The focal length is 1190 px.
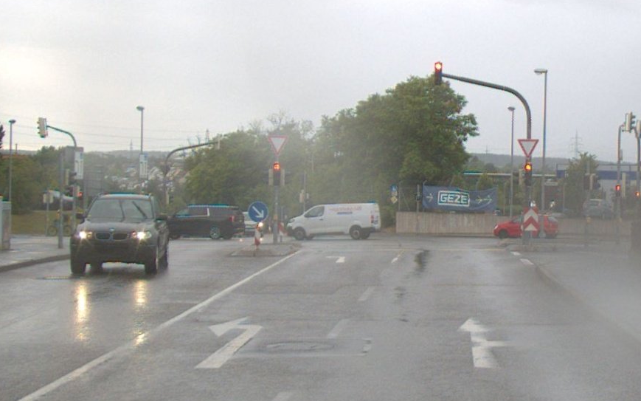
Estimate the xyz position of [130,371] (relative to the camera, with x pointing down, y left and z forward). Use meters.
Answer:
(1.47, 1.70, 11.07)

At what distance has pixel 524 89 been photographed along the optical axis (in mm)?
44662

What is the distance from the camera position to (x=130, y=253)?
2586 centimetres

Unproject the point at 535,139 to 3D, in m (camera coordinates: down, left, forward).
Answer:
(-2.19, -8.12, 44.57)

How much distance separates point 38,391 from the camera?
32.3 ft

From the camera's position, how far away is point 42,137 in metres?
66.8

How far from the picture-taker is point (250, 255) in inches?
1391

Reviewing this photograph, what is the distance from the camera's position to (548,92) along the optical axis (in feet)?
134

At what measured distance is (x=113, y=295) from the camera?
26225 millimetres

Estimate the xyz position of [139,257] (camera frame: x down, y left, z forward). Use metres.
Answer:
(1.17, 3.85, 26.31)

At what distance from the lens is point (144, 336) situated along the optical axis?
1404cm

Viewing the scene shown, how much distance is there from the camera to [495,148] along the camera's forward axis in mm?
41427
